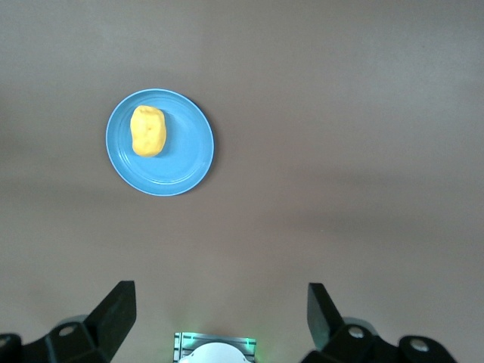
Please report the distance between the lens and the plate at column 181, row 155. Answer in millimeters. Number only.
559

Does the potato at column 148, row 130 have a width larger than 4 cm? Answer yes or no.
yes

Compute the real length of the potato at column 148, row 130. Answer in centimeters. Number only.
8.6

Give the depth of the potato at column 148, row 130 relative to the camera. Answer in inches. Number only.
19.6

